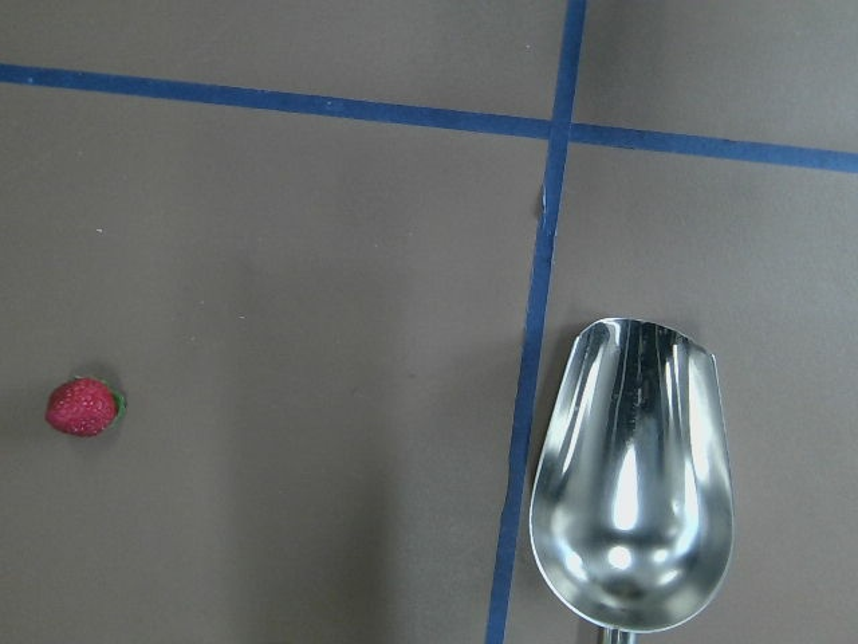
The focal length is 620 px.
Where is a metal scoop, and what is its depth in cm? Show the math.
Pixel: (630, 483)
Opposite edges: (535, 480), (731, 480)
Size in pixels = 731 − 535 = 196 px
Physical size ≈ 9.7 cm
Depth = focal length × physical size ÷ size in pixels = 620 × 9.7 ÷ 196 = 30.7 cm
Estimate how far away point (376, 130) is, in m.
0.328
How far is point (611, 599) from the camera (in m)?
0.302
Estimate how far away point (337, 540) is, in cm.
34.0
